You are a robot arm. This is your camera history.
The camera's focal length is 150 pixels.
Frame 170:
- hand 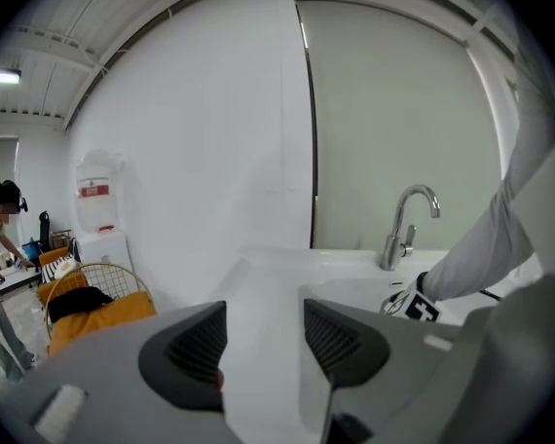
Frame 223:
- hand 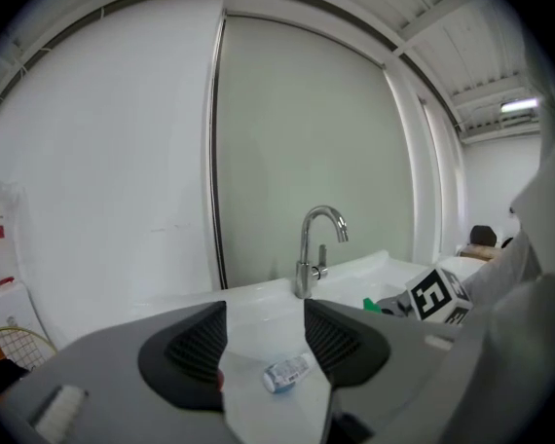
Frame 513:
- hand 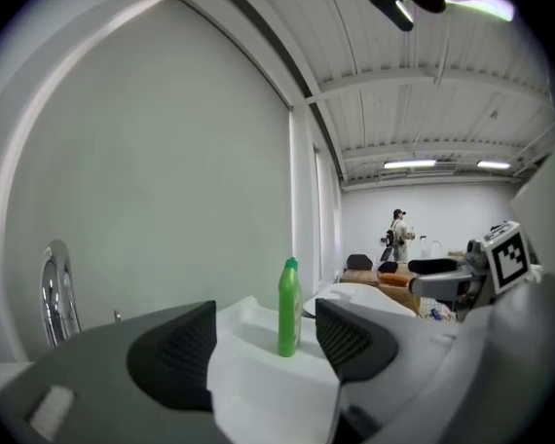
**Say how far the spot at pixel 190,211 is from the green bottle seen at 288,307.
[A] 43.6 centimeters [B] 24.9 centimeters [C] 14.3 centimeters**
A

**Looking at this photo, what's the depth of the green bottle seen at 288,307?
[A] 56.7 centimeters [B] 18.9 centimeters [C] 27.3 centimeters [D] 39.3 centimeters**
C

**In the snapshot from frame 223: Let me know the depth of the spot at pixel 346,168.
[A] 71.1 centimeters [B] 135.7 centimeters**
A

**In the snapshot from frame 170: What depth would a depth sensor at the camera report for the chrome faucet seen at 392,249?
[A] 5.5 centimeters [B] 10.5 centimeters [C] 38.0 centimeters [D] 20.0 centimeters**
C

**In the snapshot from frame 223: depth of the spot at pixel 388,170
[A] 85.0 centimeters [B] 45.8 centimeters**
A

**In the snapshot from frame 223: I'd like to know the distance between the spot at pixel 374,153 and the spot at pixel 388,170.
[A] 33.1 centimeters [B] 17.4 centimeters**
B

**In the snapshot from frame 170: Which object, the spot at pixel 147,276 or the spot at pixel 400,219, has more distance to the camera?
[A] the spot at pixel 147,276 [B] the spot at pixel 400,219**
A

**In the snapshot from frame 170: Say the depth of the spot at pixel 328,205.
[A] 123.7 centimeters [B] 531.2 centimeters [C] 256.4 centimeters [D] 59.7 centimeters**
D

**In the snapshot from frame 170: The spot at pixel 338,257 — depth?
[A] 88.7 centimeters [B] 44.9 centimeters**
B

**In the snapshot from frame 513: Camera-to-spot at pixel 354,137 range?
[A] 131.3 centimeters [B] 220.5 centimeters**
B

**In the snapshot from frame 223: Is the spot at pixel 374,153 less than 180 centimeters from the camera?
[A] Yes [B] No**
A

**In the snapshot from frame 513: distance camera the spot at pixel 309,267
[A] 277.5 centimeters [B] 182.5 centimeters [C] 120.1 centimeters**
C

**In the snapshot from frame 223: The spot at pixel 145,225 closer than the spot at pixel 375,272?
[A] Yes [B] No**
A

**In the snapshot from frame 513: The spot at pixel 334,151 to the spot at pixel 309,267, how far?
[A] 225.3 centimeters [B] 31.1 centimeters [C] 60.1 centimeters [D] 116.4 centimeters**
A

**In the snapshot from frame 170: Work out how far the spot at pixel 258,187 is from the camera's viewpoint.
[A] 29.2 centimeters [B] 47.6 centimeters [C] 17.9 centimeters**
B

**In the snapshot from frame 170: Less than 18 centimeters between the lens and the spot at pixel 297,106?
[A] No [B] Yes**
A

